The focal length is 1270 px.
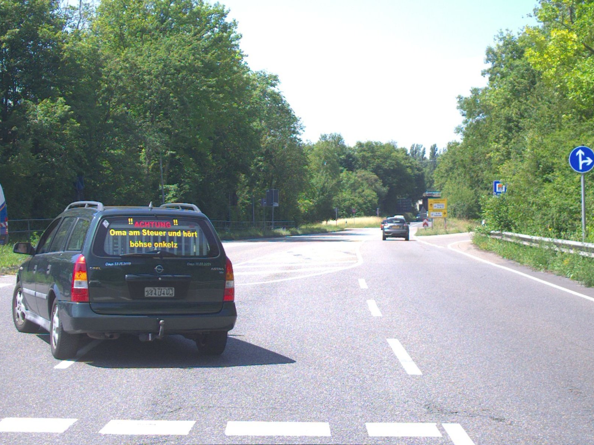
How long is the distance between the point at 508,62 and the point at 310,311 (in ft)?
172

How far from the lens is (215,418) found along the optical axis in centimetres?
909

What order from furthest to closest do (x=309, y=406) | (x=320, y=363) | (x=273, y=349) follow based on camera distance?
(x=273, y=349)
(x=320, y=363)
(x=309, y=406)

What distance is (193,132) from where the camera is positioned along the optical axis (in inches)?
2911

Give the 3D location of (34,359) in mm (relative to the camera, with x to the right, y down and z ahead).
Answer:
(-2499, 1295, 12083)

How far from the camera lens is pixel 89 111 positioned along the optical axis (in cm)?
6222

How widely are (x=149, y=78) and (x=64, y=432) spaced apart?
2791 inches

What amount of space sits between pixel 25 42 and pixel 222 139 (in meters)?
17.8

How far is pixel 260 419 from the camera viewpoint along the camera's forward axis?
29.1 ft

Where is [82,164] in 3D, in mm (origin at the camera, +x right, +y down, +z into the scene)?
(-10241, -2770, 60571)

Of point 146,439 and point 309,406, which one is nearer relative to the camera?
point 146,439

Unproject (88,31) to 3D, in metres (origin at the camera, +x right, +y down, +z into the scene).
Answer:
(-10.78, -9.86, 65.75)

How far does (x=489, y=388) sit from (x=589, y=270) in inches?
545

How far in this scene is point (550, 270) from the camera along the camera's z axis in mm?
29553

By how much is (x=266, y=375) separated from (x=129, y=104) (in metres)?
61.0

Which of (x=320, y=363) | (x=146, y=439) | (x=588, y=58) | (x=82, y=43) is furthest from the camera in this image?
(x=82, y=43)

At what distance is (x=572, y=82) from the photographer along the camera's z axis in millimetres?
41947

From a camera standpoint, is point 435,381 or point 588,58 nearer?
point 435,381

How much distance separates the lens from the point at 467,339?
14215 millimetres

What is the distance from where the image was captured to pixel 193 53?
6957 centimetres

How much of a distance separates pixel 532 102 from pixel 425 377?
1931 inches

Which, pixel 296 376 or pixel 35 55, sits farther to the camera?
pixel 35 55

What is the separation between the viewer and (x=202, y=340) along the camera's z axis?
481 inches
